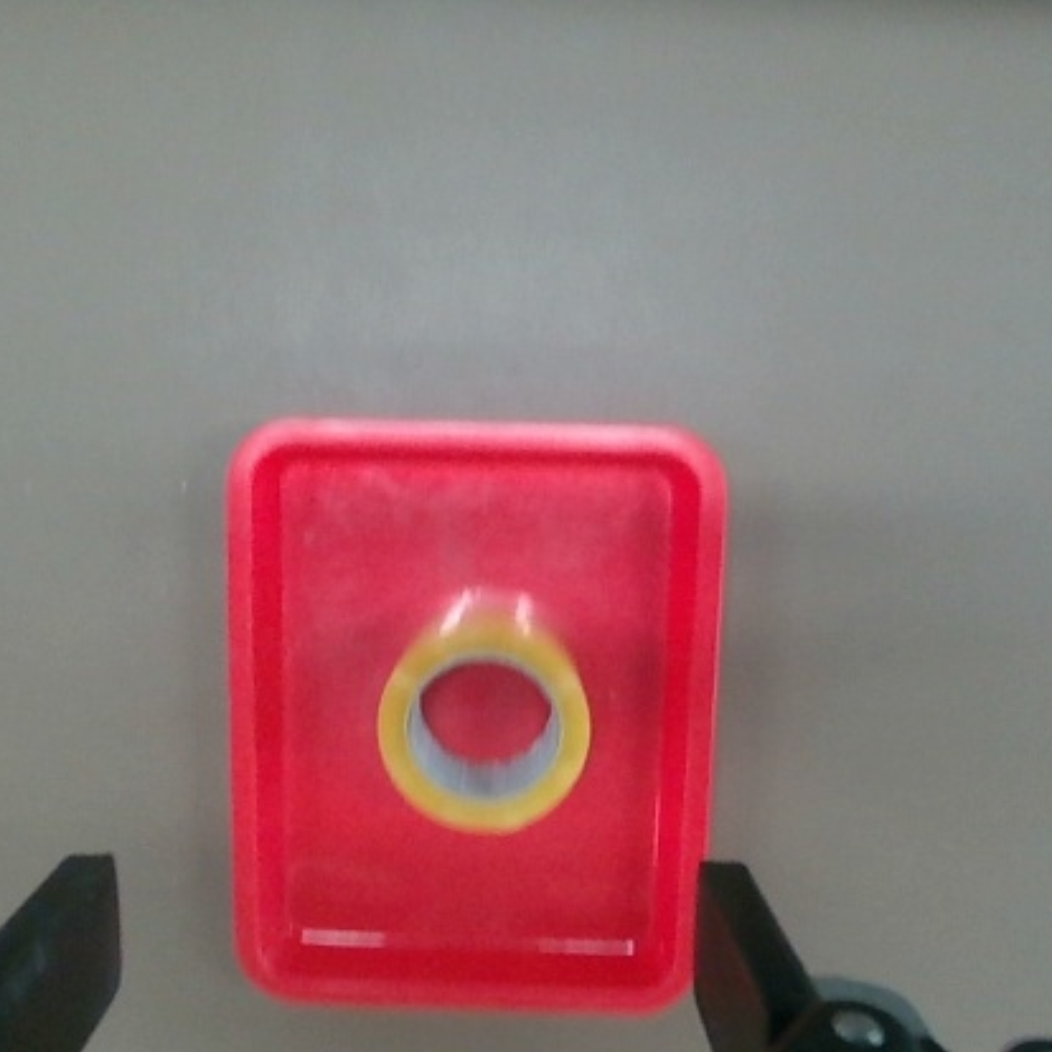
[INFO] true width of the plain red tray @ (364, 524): 10.3 inches
